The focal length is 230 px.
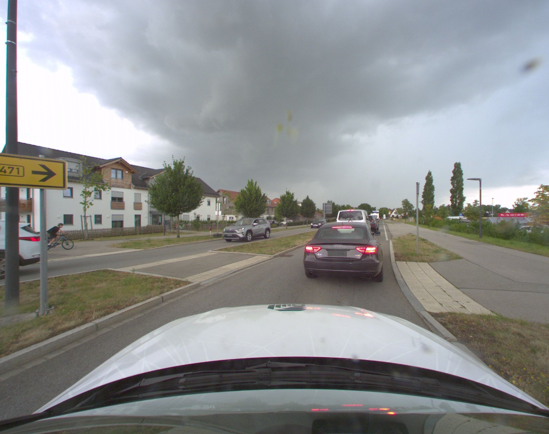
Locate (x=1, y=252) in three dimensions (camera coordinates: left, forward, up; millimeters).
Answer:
(7313, 6457, -948)

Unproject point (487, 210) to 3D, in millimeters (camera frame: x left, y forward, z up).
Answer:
(-27780, 28813, 781)

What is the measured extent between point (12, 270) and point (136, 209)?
27.7 meters

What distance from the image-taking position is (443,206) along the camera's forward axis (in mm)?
43407

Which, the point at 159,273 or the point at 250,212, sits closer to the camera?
the point at 159,273

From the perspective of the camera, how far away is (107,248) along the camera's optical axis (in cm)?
1419

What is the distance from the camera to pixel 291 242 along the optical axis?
13.7 meters

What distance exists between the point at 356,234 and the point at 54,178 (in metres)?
5.40

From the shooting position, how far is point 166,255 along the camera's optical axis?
10.5 meters

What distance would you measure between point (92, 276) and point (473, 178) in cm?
2024

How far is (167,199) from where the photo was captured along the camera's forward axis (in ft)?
62.6

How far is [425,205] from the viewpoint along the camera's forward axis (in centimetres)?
6768

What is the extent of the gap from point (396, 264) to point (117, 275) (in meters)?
7.89

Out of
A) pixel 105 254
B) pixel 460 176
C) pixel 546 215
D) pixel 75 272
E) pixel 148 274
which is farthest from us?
pixel 460 176

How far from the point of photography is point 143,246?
14345 millimetres

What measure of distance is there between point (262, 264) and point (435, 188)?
76.9m

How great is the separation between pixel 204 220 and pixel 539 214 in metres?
37.6

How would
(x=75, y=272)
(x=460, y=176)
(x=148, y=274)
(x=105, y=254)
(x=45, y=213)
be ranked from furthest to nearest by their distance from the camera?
(x=460, y=176)
(x=45, y=213)
(x=105, y=254)
(x=75, y=272)
(x=148, y=274)

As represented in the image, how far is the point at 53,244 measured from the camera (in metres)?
7.51

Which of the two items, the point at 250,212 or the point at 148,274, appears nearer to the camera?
the point at 148,274

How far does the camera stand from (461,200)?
6405 cm

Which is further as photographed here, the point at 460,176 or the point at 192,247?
the point at 460,176

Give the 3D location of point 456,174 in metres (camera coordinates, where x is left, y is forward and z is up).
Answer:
(-52.70, 64.52, 12.01)
